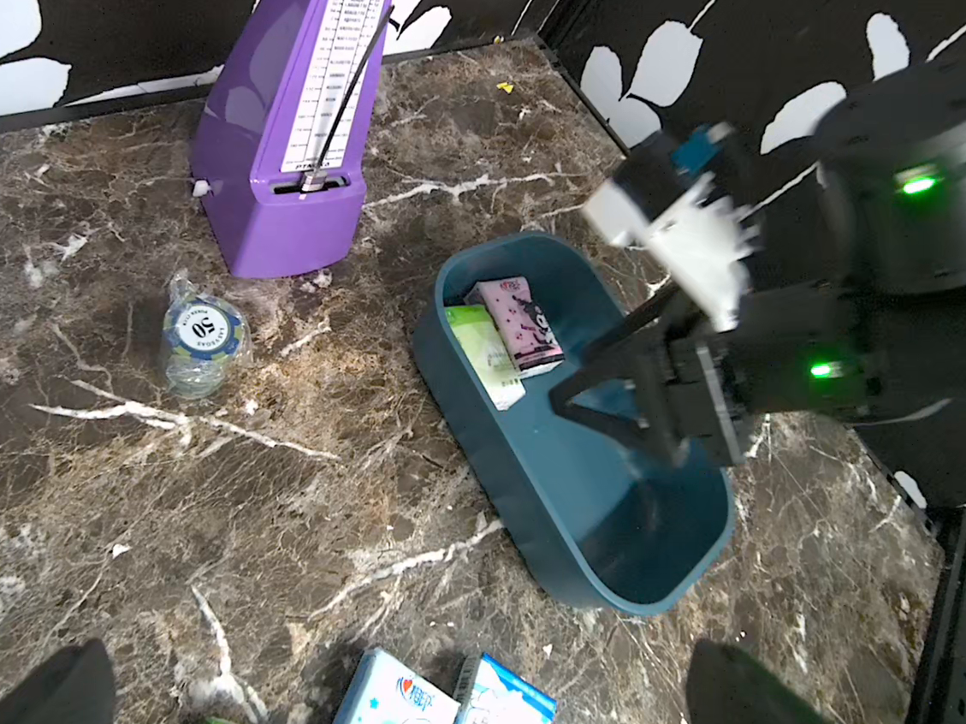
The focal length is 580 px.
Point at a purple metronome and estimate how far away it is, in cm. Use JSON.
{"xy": [280, 141], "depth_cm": 33.6}
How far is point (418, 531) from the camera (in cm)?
36.7
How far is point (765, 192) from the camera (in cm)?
68.0
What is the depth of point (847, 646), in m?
0.479
